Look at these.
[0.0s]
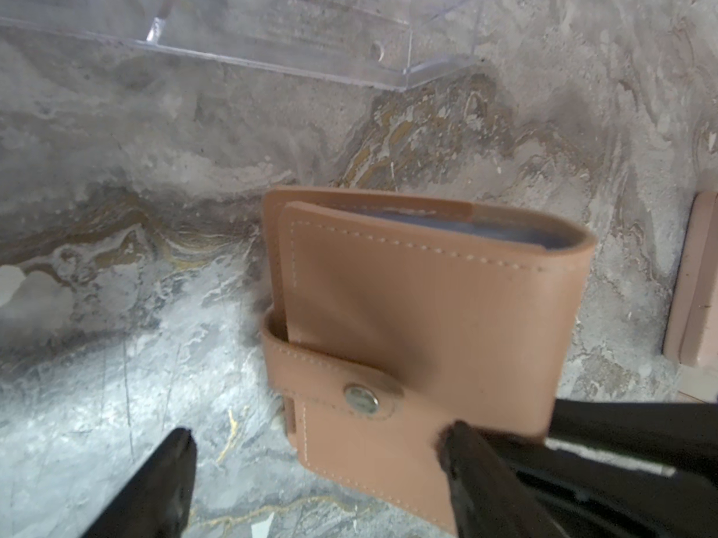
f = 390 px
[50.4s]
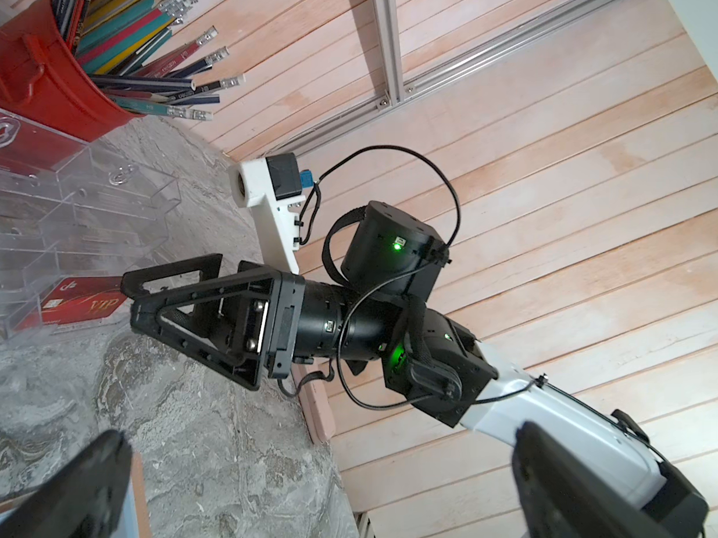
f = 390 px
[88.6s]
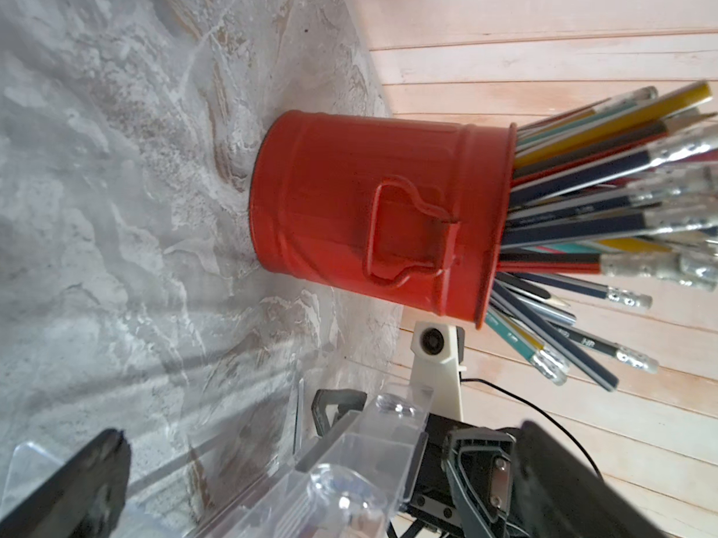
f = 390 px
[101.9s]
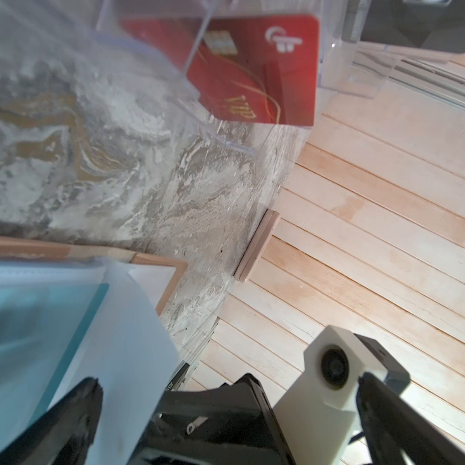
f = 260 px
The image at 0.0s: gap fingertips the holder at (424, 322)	0.039 m
